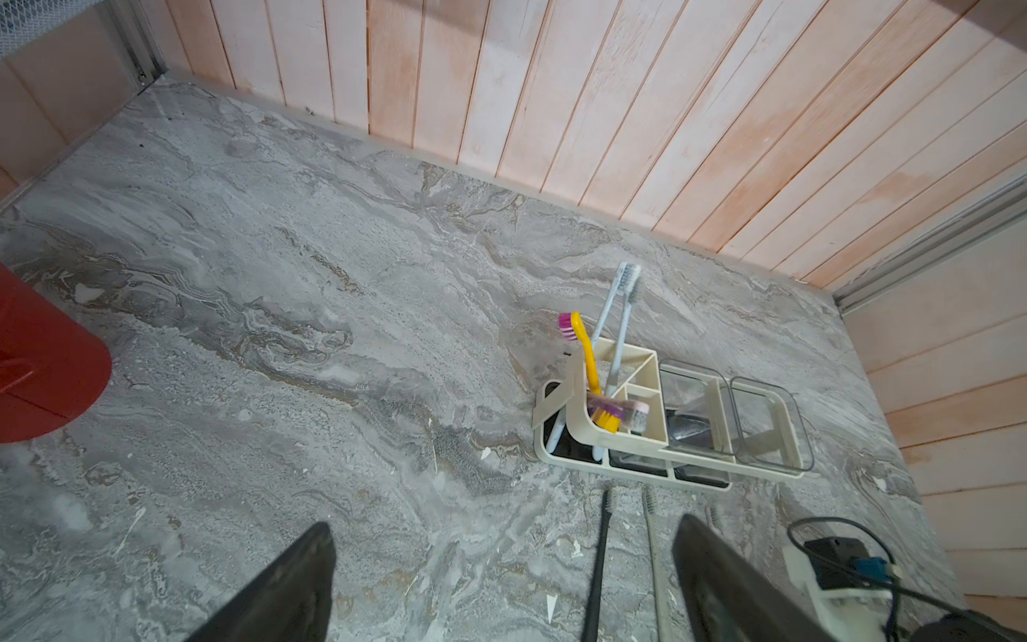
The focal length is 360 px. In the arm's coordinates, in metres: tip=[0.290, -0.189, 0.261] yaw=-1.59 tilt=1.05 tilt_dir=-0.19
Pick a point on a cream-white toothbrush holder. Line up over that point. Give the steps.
Cream-white toothbrush holder: pixel (633, 444)
Spot straight below the gripper: (417, 555)
Offset right in the image ≈ 0.154 m
Offset up in the image ≈ 0.071 m
Image right, in the arm's axes = (cos(yaw), sin(yaw)) = (cos(-1.59), sin(-1.59)) = (-0.019, -1.000)
Image up, in the arm's axes = (-sin(yaw), cos(yaw)) = (1.000, -0.019)
Move = offset right × image right + offset up × image up = 0.154 × (-0.019, -1.000) + 0.071 × (1.000, -0.019) = (0.068, -0.155) m
Goal = tip + move = (0.290, -0.189) + (0.068, -0.155) = (0.358, -0.344) m
Length of the move = √(0.068² + (-0.155)²) = 0.169 m
Already lined up (within 0.02 m)? 0.169 ≥ 0.02, so no
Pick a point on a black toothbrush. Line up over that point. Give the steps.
Black toothbrush: pixel (597, 567)
Spot straight below the gripper: (417, 555)
Offset right in the image ≈ 0.162 m
Offset up in the image ≈ -0.009 m
Image right, in the arm's axes = (cos(yaw), sin(yaw)) = (cos(-1.59), sin(-1.59)) = (-0.019, -1.000)
Image up, in the arm's axes = (-sin(yaw), cos(yaw)) = (1.000, -0.019)
Move = offset right × image right + offset up × image up = 0.162 × (-0.019, -1.000) + (-0.009) × (1.000, -0.019) = (-0.012, -0.162) m
Goal = tip + move = (0.290, -0.189) + (-0.012, -0.162) = (0.278, -0.351) m
Length of the move = √((-0.012)² + (-0.162)²) = 0.162 m
Already lined up (within 0.02 m)? 0.162 ≥ 0.02, so no
